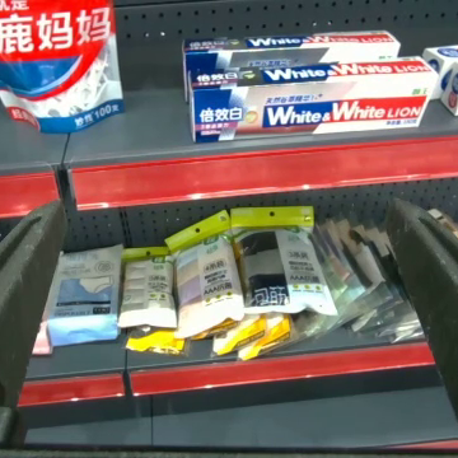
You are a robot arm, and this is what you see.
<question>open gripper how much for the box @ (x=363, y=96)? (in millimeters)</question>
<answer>62 mm</answer>
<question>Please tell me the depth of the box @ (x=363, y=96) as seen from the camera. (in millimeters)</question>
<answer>382 mm</answer>
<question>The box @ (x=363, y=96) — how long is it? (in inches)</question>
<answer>8.8 in</answer>
